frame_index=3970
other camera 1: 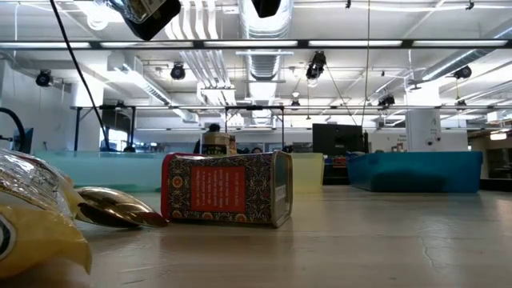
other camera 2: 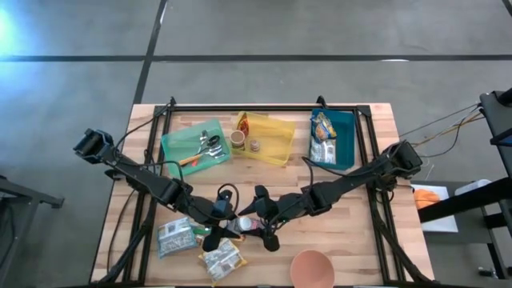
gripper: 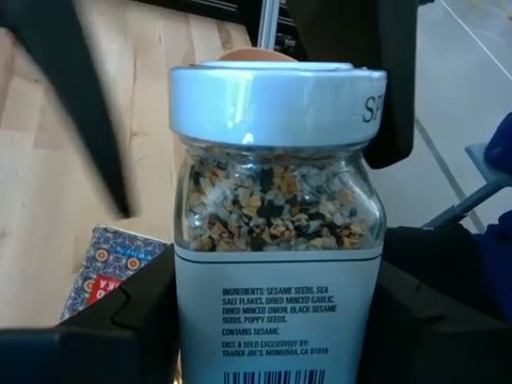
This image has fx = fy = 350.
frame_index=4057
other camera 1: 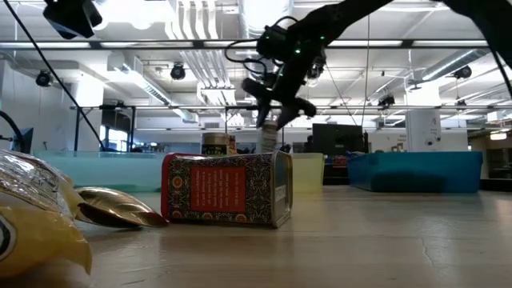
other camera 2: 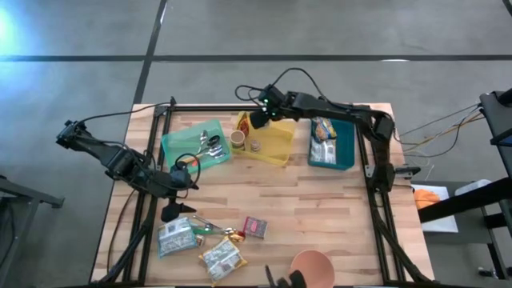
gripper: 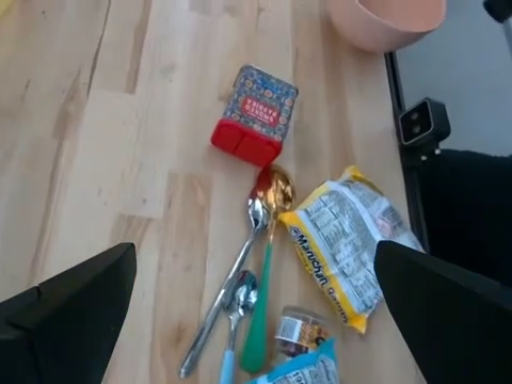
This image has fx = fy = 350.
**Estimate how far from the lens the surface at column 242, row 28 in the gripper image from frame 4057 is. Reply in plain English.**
It's roughly 42.9cm from the lens.

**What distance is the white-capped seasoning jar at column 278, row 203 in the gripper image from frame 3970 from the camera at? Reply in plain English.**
Around 6.3cm.

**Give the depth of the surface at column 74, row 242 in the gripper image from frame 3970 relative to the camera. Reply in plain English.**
About 27.0cm from the camera.

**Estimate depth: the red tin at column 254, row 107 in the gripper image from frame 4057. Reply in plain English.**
I'd estimate 33.7cm.

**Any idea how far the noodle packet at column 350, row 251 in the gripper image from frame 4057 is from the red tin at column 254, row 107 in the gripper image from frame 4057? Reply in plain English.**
It comes to 16.2cm.

